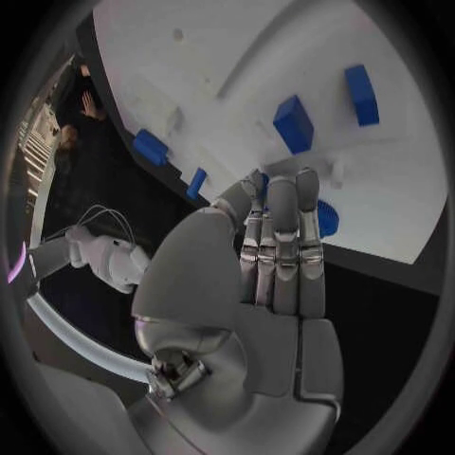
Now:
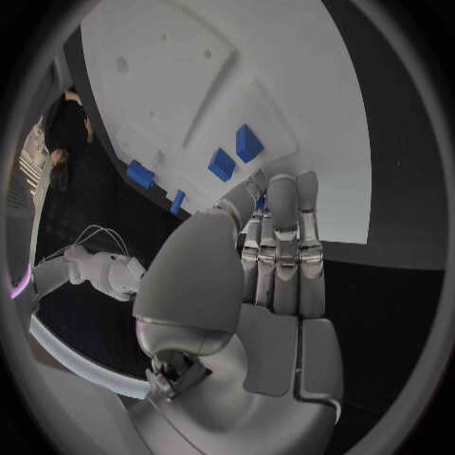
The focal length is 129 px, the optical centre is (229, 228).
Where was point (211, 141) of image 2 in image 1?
[276, 90]
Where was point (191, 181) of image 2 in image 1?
[217, 158]
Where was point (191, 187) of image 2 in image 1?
[217, 165]
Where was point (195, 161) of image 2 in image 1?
[233, 126]
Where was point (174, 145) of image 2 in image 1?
[204, 98]
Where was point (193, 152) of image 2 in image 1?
[234, 109]
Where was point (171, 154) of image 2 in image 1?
[195, 116]
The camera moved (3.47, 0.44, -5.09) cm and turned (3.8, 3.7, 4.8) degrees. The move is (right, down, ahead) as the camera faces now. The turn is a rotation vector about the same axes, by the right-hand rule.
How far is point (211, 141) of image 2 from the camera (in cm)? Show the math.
Match in image 1: (276, 90)
Lens distortion: too large to triangulate
Depth by eye ≈ 11.1 cm
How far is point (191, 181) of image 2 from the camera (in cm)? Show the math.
Match in image 1: (217, 158)
Lens distortion: too large to triangulate
Depth by eye ≈ 21.1 cm
